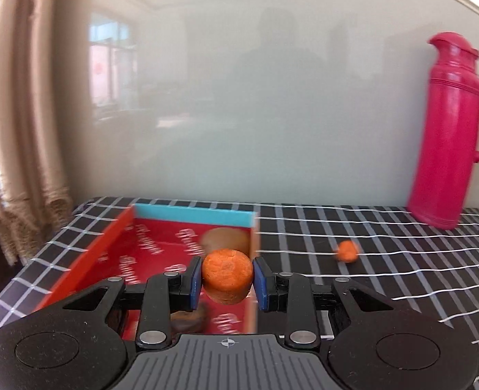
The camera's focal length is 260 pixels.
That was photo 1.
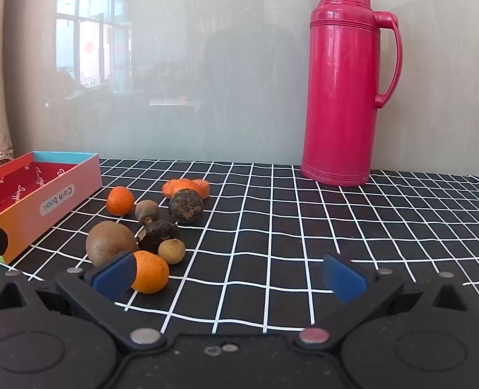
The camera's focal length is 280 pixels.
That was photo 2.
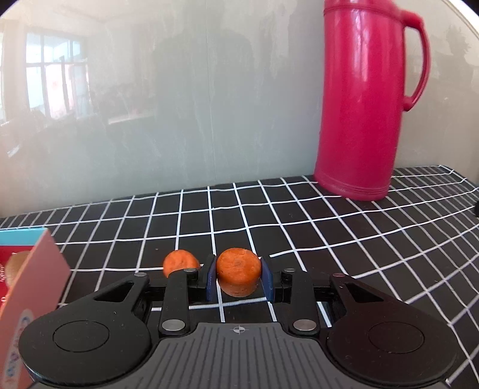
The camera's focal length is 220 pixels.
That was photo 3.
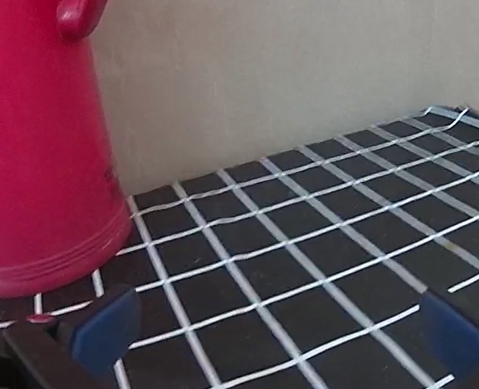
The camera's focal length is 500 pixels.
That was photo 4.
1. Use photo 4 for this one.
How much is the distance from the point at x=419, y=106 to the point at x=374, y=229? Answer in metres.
0.258 m.
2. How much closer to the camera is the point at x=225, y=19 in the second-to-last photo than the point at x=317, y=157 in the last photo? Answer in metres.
0.179 m.
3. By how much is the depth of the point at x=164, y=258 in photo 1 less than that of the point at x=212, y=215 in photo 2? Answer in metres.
0.060 m.
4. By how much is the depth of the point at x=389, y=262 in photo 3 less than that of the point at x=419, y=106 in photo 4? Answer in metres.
0.319 m.
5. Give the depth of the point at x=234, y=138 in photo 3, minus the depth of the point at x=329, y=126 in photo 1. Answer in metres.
-0.117 m.
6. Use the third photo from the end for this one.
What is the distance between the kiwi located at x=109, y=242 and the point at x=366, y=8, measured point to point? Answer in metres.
0.502 m.
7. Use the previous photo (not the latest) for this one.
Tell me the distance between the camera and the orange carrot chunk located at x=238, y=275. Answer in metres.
0.118 m.
